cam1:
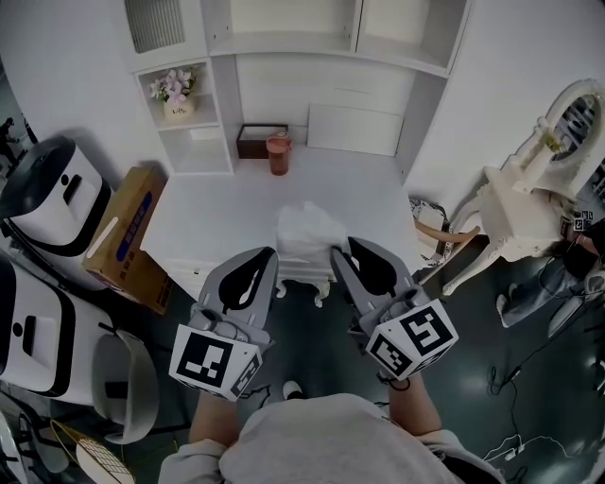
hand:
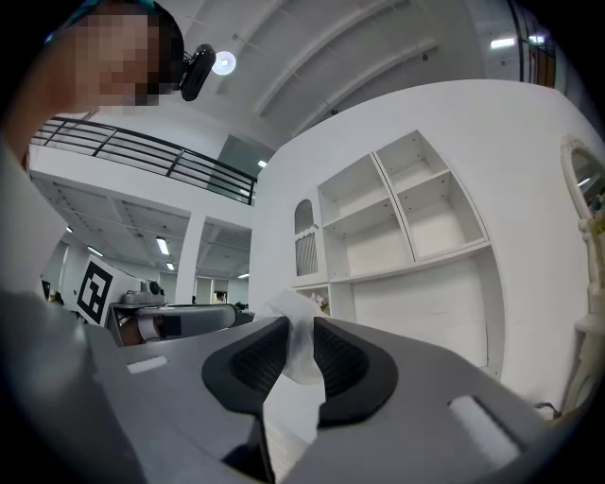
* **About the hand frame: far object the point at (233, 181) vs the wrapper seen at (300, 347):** the point at (233, 181)
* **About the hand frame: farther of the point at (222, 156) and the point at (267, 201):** the point at (222, 156)
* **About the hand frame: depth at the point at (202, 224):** 1.79 m
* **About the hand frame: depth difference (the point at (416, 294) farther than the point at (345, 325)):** 0.49 m
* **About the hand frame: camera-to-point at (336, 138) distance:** 1.29 m
